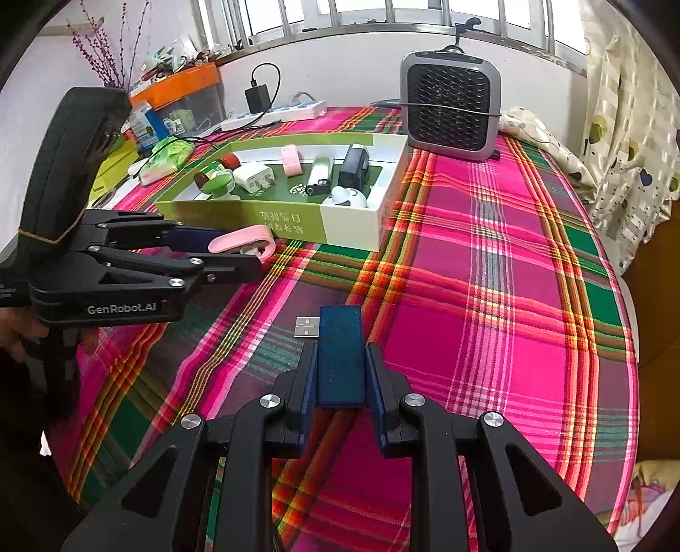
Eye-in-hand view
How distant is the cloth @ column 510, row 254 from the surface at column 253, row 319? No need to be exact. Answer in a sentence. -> In the real scene, the surface at column 253, row 319 and the cloth @ column 510, row 254 are separated by 182 millimetres, point to point.
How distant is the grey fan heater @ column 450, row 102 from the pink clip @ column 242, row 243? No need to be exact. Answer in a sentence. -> In the real scene, the pink clip @ column 242, row 243 and the grey fan heater @ column 450, row 102 are separated by 254 millimetres, point to point.
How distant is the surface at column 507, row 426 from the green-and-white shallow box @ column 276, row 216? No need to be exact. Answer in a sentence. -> In the real scene, the green-and-white shallow box @ column 276, row 216 and the surface at column 507, row 426 are separated by 180 millimetres, point to point.
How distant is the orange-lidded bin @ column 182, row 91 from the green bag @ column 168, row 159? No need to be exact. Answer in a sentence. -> In the real scene, the green bag @ column 168, row 159 and the orange-lidded bin @ column 182, row 91 are separated by 331 millimetres, point to point.
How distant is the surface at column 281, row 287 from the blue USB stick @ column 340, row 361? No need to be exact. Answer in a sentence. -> In the real scene, the blue USB stick @ column 340, row 361 and the surface at column 281, row 287 are separated by 75 millimetres, point to point.
